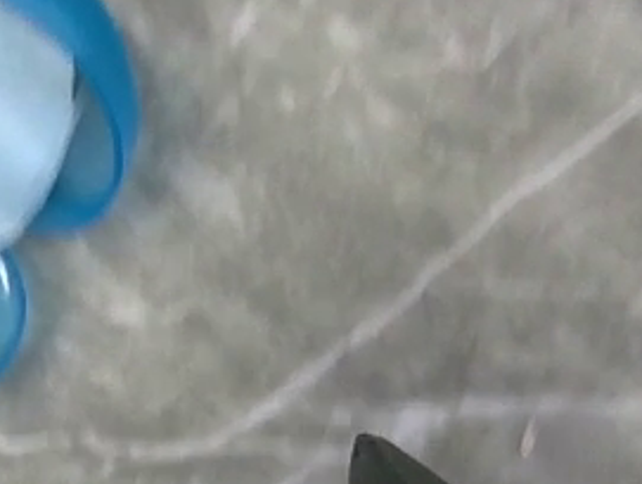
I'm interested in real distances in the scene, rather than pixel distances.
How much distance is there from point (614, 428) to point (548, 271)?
0.147ft

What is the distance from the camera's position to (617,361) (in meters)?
0.246

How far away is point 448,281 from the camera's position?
237mm

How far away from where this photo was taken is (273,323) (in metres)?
0.231

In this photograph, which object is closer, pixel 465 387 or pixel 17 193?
pixel 17 193

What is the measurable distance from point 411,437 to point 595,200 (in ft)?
0.240

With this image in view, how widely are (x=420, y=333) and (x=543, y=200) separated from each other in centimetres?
4.3

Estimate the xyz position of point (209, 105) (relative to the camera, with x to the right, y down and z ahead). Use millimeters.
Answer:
(-27, -32, 224)

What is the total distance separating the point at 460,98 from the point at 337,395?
7.7 centimetres

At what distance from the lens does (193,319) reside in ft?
0.746

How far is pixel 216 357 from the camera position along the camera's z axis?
0.751 feet

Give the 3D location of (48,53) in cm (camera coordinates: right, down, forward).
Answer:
(-5.5, -3.8, 18.8)

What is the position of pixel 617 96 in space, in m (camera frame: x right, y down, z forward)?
(0.069, -0.034, 0.239)

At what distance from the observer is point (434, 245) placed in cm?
23.5

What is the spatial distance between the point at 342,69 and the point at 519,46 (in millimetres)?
42

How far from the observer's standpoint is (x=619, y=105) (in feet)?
0.785

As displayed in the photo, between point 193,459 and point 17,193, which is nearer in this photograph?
point 17,193

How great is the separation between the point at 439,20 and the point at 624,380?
101 mm

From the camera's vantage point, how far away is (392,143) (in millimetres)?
231

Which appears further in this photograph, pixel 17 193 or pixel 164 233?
pixel 164 233

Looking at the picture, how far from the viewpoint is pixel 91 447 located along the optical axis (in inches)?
8.88
